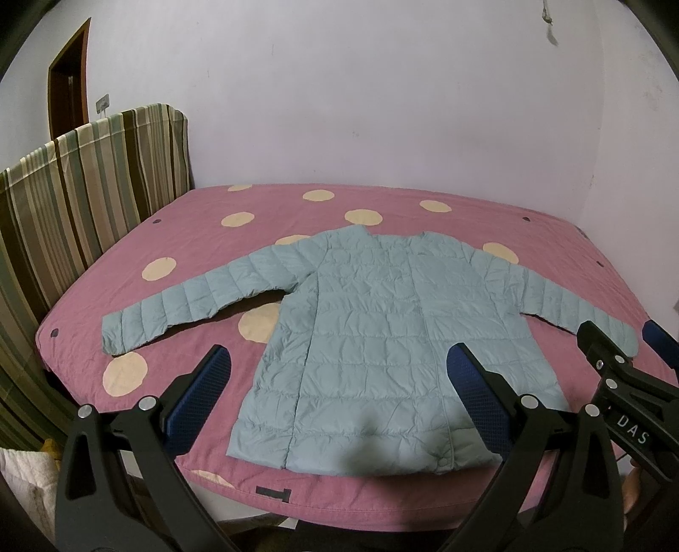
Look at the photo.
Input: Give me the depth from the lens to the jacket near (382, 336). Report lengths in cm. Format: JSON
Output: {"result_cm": 38.8}
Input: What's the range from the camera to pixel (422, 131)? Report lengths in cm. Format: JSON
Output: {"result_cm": 84.1}
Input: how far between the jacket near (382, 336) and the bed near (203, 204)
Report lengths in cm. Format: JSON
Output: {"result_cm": 87.9}
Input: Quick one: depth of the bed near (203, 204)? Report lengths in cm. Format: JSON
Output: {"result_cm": 91.0}
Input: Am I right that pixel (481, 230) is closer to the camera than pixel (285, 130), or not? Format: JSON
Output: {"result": true}
